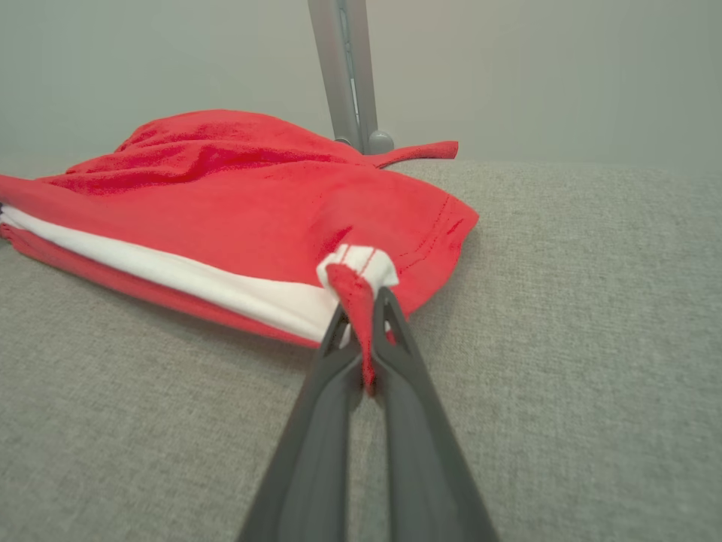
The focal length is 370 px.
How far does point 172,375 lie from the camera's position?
14.9 centimetres

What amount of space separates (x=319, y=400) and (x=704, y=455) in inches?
4.94

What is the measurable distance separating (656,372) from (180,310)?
7.74 inches

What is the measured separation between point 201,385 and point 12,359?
0.102 meters

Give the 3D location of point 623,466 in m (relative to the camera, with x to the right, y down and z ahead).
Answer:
(0.080, 0.059, 0.112)

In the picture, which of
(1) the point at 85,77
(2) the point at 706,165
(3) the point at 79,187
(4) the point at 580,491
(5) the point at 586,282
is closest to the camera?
(4) the point at 580,491

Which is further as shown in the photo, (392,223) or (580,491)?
(392,223)

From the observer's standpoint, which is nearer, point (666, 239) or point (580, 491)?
point (580, 491)

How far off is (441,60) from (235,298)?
473 mm

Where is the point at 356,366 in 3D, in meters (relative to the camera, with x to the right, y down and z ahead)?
(-0.001, 0.020, 0.078)

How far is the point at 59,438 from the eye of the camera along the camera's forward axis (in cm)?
13.5

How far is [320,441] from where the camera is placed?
6.2cm

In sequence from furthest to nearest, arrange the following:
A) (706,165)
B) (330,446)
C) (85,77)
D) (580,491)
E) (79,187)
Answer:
(85,77)
(706,165)
(79,187)
(580,491)
(330,446)

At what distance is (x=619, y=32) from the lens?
40.6 cm

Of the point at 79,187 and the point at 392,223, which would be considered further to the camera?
the point at 79,187

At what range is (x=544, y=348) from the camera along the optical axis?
0.143m

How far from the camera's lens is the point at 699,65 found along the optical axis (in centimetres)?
40.3

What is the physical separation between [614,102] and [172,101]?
0.671 m

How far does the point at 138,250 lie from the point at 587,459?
0.659 ft

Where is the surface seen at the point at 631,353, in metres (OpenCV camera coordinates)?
(0.101, 0.031, 0.138)

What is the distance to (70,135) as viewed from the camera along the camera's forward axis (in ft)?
2.518

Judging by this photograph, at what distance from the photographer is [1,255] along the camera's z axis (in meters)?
0.231

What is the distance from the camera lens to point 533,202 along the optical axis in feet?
0.710
